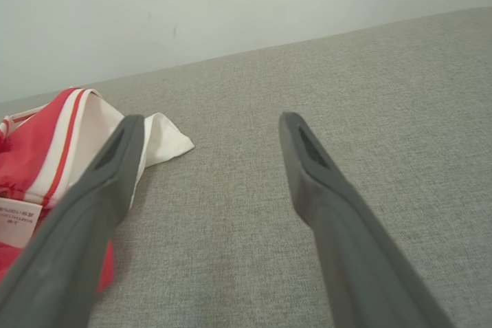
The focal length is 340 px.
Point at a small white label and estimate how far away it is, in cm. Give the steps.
Pixel: (14, 214)
Endpoints: (6, 242), (16, 200)
Apparent size = √((16 - 6)² + (242 - 200)²) = 43 px
Real size ≈ 2.7 cm
Depth = focal length · real size / apparent size = 340 · 2.7 / 43 = 21.3 cm
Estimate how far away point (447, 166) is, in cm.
20.4
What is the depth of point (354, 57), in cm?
34.3
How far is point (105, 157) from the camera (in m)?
0.092
